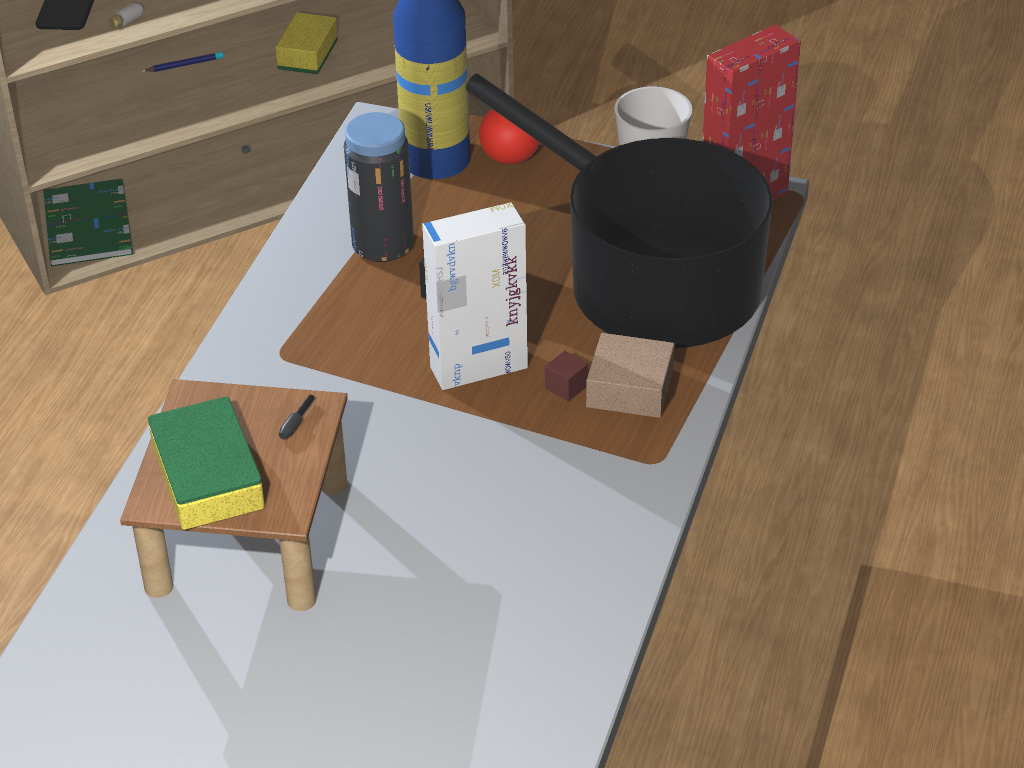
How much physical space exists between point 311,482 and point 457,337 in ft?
0.875

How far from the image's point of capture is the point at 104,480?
9.565 feet

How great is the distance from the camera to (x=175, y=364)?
3088mm

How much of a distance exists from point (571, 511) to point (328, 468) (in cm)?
22.7

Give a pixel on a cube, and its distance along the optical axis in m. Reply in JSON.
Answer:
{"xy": [566, 375], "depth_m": 2.082}

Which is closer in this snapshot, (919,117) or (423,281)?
(423,281)

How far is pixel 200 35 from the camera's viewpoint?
3.364m

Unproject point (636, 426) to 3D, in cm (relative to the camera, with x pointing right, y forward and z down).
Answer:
(11.9, 207.1, 4.1)

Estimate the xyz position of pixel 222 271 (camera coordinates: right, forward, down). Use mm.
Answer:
(-434, 3242, -169)

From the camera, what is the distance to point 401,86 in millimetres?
2308

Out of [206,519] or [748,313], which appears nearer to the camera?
[206,519]

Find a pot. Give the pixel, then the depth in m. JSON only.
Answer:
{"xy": [662, 220], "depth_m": 2.288}

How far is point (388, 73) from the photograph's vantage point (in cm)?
327.8

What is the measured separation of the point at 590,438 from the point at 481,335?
5.73 inches

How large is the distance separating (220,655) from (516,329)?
17.62 inches

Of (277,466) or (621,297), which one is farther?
(621,297)

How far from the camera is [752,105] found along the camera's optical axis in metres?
2.216

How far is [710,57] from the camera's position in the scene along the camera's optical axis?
2.188 metres

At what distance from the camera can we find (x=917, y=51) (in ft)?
11.966
